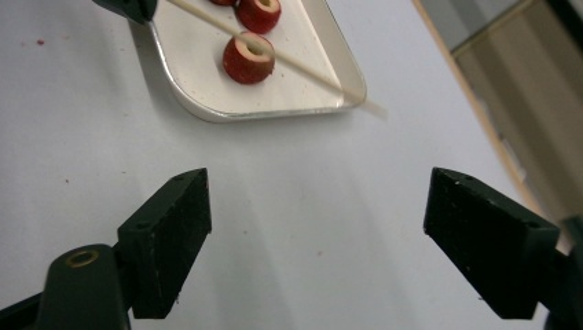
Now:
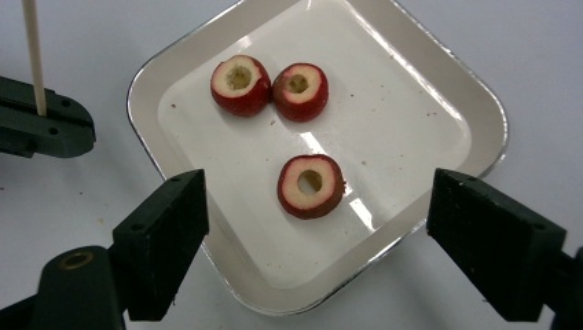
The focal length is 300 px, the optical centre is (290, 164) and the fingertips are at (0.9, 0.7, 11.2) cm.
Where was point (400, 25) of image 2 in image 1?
[327, 24]
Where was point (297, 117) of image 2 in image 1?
[250, 24]
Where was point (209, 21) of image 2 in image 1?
out of view
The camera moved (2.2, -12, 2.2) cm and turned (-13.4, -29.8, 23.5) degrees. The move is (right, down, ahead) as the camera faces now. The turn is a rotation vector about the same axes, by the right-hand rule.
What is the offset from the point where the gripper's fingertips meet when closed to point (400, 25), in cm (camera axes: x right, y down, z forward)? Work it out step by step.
Same point in image 1: (327, 24)
Lens distortion: small
Corrected for the turn = (327, 24) rotated by (13.4, 29.8, -23.5) degrees = (425, -155)
Disparity in y = -155 - 25 = -180 px
Pixels from centre = -155 - 164 = -319 px
Depth = (focal length · move down - pixels from centre · move ahead) / disparity = (300 · (-12) - (-319) · 2.2) / (-180) = (-3600 - (-701.8)) / (-180) = -2898.2 / (-180) = 16.1 cm
Right of the camera = (x - centre x) · depth / focal length = (400 - 290) · 16.1 / 300 = 5.9 cm
Down from the camera = (y - centre y) · depth / focal length = (25 - 164) · 16.1 / 300 = -7.5 cm
Offset = (right, down, depth) - fingertips = (5.9, -7.5, 16.1) - (0.9, 0.7, 11.2) = (5.0, -8.2, 4.9) cm
Between the fingers? no
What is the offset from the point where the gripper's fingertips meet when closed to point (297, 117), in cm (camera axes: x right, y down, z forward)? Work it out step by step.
Same point in image 1: (250, 24)
Lens distortion: small
Corrected for the turn = (250, 24) rotated by (13.4, 29.8, -23.5) degrees = (333, -77)
Disparity in y = -77 - 117 = -194 px
Pixels from centre = -77 - 164 = -241 px
Depth = (focal length · move down - pixels from centre · move ahead) / disparity = (300 · (-12) - (-241) · 2.2) / (-194) = (-3600 - (-530.2)) / (-194) = -3069.8 / (-194) = 15.8 cm
Right of the camera = (x - centre x) · depth / focal length = (297 - 290) · 15.8 / 300 = 0.4 cm
Down from the camera = (y - centre y) · depth / focal length = (117 - 164) · 15.8 / 300 = -2.5 cm
Offset = (right, down, depth) - fingertips = (0.4, -2.5, 15.8) - (0.9, 0.7, 11.2) = (-0.5, -3.2, 4.6) cm
Between the fingers? no
